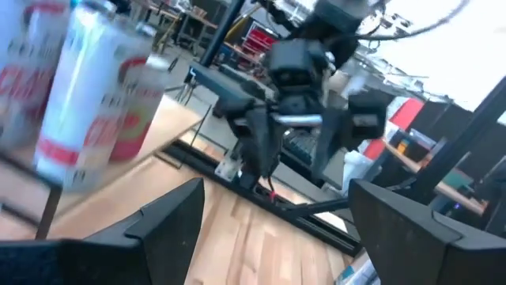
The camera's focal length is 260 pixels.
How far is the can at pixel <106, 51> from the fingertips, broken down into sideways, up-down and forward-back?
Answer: 0.117 metres left, 0.056 metres up and 0.097 metres forward to reach the can at pixel <106, 51>.
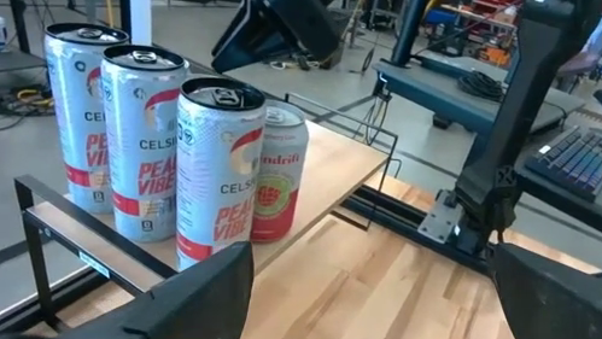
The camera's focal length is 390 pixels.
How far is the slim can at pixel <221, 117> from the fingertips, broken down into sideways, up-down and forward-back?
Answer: 0.083 metres left, 0.017 metres up and 0.141 metres forward to reach the slim can at pixel <221, 117>.
